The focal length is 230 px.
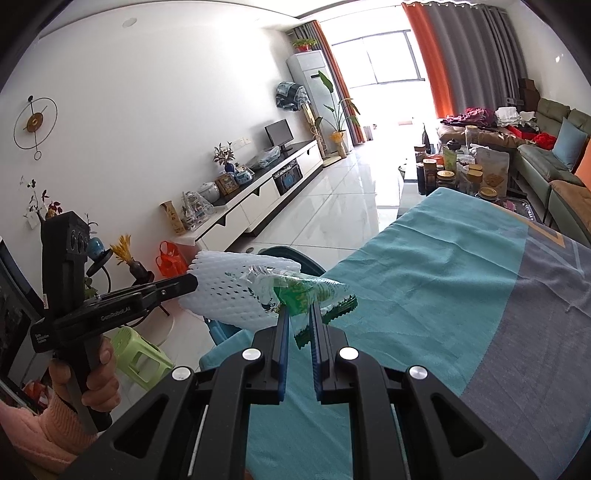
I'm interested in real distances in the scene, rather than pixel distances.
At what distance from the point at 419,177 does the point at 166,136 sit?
5.767ft

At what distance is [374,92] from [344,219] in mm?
3294

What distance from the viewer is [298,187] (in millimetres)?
2273

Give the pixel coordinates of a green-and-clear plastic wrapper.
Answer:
(303,294)

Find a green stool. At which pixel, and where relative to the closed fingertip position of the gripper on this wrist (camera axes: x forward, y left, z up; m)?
(142, 360), offset (0.939, 0.978, -0.624)

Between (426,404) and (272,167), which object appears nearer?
(426,404)

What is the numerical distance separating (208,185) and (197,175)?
14.6cm

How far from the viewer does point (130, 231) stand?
126.3 centimetres

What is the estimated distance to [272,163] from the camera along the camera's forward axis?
2130mm

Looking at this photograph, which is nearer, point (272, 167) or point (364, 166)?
point (272, 167)

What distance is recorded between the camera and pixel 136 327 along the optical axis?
1.343 m

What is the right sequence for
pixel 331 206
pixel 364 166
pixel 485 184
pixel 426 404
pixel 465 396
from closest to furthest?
pixel 426 404, pixel 465 396, pixel 485 184, pixel 331 206, pixel 364 166

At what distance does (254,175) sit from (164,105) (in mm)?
1056

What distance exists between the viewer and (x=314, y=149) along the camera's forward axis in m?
2.504

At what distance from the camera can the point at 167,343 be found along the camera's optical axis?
1214 mm

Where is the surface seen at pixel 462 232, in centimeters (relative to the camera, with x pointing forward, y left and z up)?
(22.2, -20.1, 2.8)

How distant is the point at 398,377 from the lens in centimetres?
6.9

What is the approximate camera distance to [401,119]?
3.314 m

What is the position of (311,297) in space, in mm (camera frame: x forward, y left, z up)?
(126, -7, -23)
